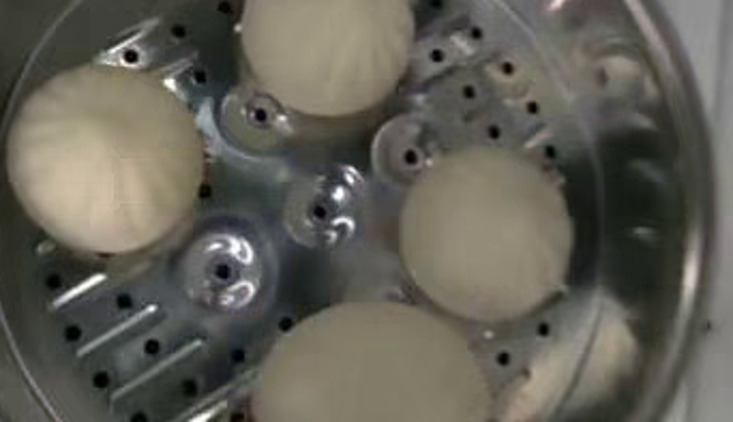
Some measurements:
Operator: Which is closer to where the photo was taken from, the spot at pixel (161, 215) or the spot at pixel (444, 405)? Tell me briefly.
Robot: Looks like the spot at pixel (444, 405).
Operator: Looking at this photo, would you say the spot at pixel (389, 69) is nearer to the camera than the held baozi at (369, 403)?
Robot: No.
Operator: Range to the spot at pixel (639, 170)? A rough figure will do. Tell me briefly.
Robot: 31 centimeters from the camera.
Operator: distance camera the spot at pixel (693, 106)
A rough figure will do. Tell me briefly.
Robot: Somewhere near 28 centimeters.
